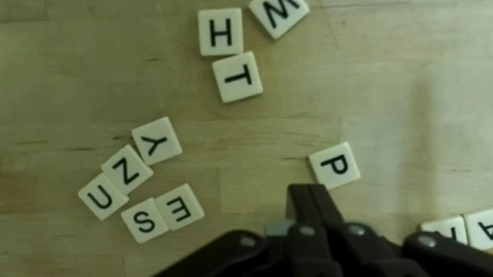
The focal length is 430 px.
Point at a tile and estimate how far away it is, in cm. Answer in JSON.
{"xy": [236, 69], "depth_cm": 18.6}
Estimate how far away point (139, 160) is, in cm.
20.1
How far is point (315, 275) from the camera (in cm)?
9.8
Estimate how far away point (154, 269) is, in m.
0.221
